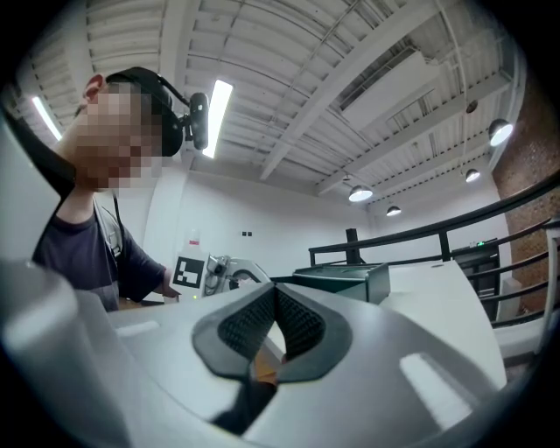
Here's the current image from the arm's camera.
Prompt: Find the real distance, not the image one, between the surface at (287, 308) and the box located at (351, 278). [cm] Number only.
Response: 21

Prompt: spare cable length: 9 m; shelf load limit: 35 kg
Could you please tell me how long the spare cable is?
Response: The spare cable is 9 m long.

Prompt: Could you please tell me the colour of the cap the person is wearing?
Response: The cap is black.

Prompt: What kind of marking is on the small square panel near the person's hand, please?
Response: A black and white square marker pattern

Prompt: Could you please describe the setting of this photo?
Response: An indoor room with a high white ceiling

